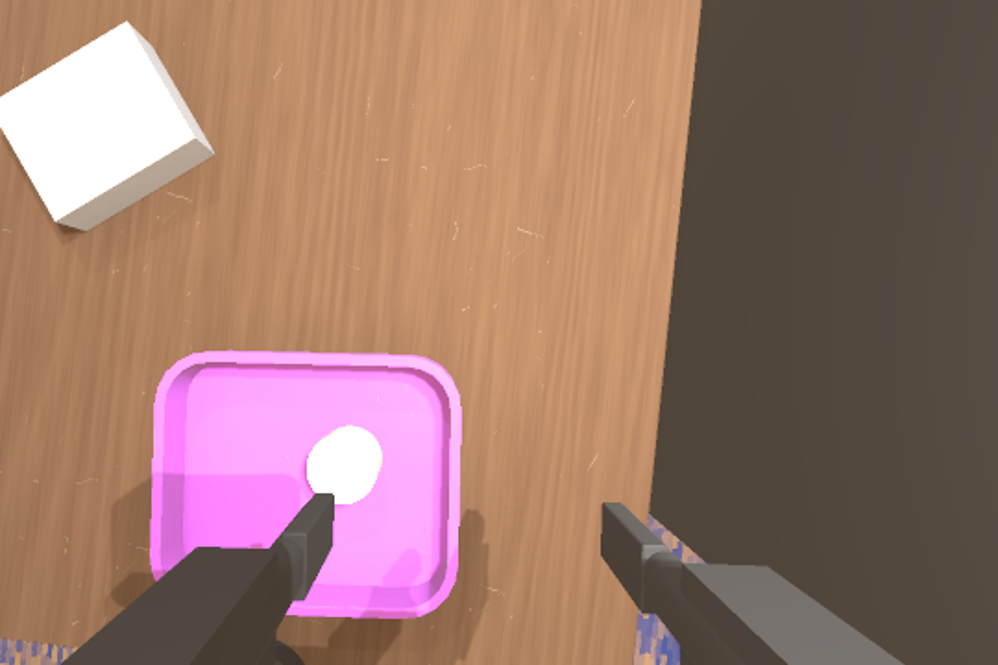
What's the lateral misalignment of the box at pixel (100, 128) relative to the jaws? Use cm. 26.2 centimeters to the left to line up with the box at pixel (100, 128).
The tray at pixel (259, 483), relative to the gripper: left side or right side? Should be left.
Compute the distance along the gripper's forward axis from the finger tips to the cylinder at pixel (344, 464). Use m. It's 0.154 meters.
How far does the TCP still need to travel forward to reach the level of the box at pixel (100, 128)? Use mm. About 155 millimeters, forward only.
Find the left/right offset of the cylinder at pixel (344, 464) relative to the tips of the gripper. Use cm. Should be 8.0 centimeters to the left.
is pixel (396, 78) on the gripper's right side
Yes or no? no
